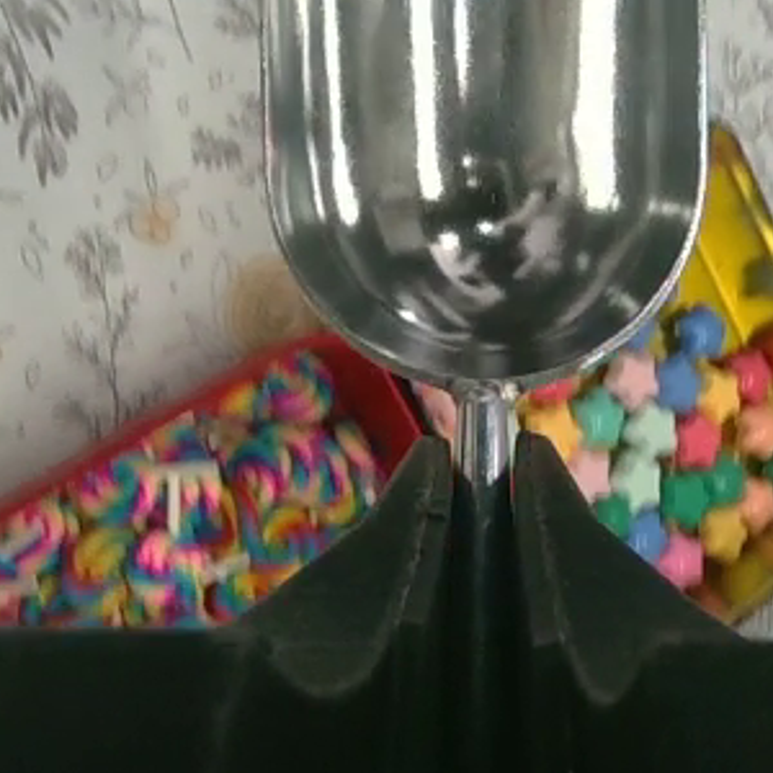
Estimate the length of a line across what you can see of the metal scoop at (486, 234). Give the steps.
Real size ≈ 5.3 cm
Edges: (279, 239), (694, 230)
Size in pixels = √((694 − 279)² + (239 − 230)²) = 415 px
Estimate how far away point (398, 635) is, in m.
0.078
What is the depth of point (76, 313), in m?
0.323
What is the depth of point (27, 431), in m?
0.313
